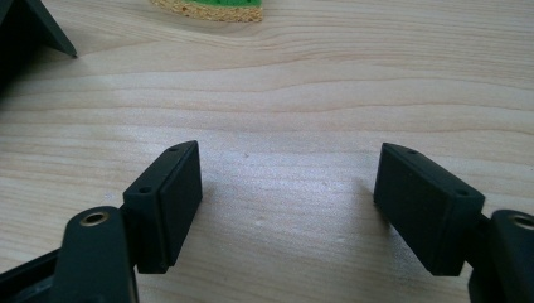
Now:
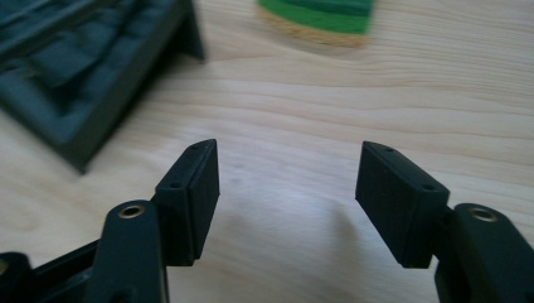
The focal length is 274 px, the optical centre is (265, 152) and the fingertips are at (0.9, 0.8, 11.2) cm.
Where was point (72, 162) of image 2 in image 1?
out of view
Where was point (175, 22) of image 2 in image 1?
[7, 7]
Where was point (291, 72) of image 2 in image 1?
[179, 57]
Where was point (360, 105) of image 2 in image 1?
[258, 87]
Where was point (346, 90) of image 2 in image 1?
[242, 71]
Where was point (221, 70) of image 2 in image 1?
[96, 63]
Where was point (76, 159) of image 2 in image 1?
out of view
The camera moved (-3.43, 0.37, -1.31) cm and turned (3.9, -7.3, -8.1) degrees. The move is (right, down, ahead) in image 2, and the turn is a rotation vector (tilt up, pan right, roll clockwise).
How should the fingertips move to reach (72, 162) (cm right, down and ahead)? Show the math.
Same point in image 1: out of view, so can't triangulate
Depth ≈ 12.2 cm
Right of the camera = (x - centre x) × depth / focal length = (72 - 265) × 12.2 / 274 = -8.6 cm
Down from the camera = (y - centre y) × depth / focal length = (162 - 152) × 12.2 / 274 = 0.4 cm
From the fingertips = (right, down, depth) - fingertips = (-8.6, 0.4, 12.2) - (0.9, 0.8, 11.2) = (-9.5, -0.4, 1.0) cm
Between the fingers? no
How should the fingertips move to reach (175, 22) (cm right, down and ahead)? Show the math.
Same point in image 1: (7, 7)
Lens distortion: small
Without the rotation = (7, 7) rotated by (-3.9, 7.3, 8.1) degrees = (91, 14)
Shift in x = 91 - 175 = -84 px
Pixels from centre = 91 - 265 = -174 px
Depth = (focal length × move right - pixels from centre × move ahead) / shift = (274 × (-3.43) - (-174) × (-1.31)) / (-84) = (-939.82 - 227.94) / (-84) = -1167.76 / (-84) = 13.9 cm
Right of the camera = (x - centre x) × depth / focal length = (175 - 265) × 13.9 / 274 = -4.6 cm
Down from the camera = (y - centre y) × depth / focal length = (22 - 152) × 13.9 / 274 = -6.6 cm
From the fingertips = (right, down, depth) - fingertips = (-4.6, -6.6, 13.9) - (0.9, 0.8, 11.2) = (-5.5, -7.4, 2.7) cm
Between the fingers? no
